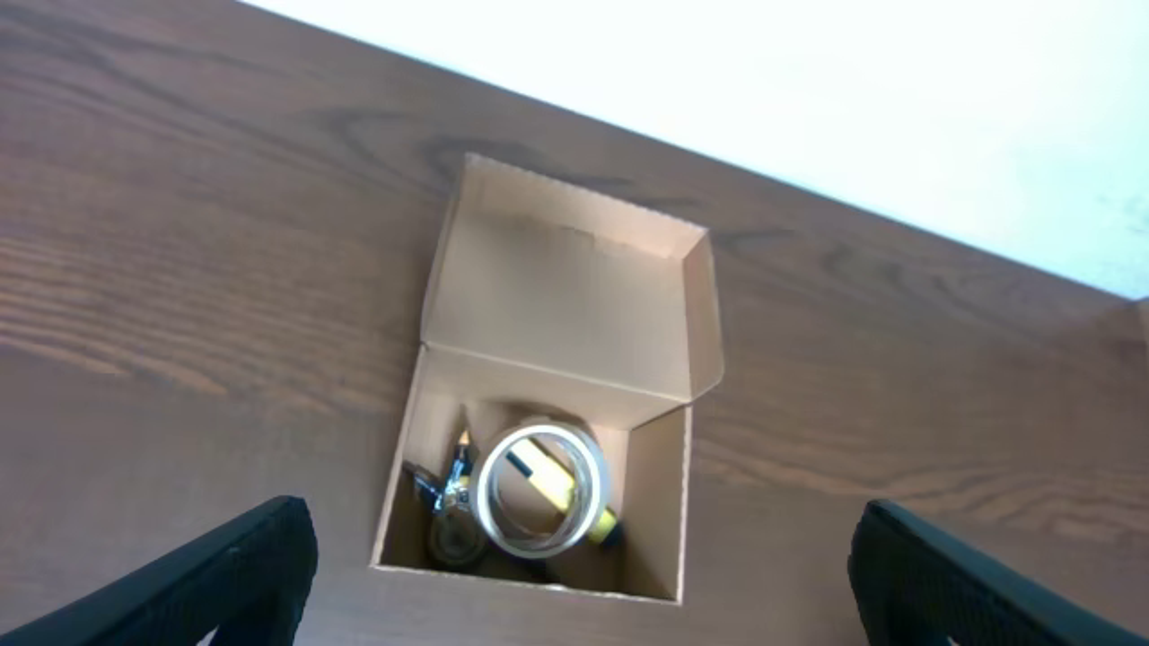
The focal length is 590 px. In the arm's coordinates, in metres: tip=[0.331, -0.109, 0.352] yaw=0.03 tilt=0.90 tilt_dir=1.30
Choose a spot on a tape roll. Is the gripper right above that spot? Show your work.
Tape roll: at (532, 546)
Where the gripper would land: (397, 555)
Offset right in the image ≈ 0.088 m
Offset up in the image ≈ 0.006 m
Image right, in the arm's axes = (cos(yaw), sin(yaw)) = (cos(0.03), sin(0.03)) = (1.000, 0.030)
Image up, in the arm's axes = (-sin(yaw), cos(yaw)) = (-0.030, 1.000)
Move = offset right · image right + offset up · image up = 0.088 · (1.000, 0.030) + 0.006 · (-0.030, 1.000) = (0.088, 0.009) m
Target = tip + move = (0.331, -0.109) + (0.088, 0.009) = (0.419, -0.100) m
Length of the move = √(0.088² + 0.009²) = 0.088 m
Lined up (within 0.02 m)? 0.088 ≥ 0.02, so no
